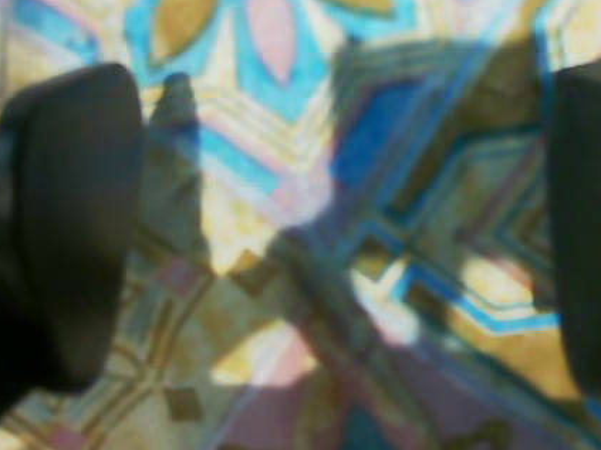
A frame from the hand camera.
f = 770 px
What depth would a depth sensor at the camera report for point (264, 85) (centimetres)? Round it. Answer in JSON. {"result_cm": 14}
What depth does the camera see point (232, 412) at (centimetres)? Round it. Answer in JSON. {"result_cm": 16}
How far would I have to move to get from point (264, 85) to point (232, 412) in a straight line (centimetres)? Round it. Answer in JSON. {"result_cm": 7}
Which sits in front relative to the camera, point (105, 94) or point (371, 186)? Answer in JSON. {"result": "point (105, 94)"}
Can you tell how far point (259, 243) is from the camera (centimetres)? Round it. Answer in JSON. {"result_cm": 15}
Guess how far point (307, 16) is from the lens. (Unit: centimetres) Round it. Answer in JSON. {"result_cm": 13}
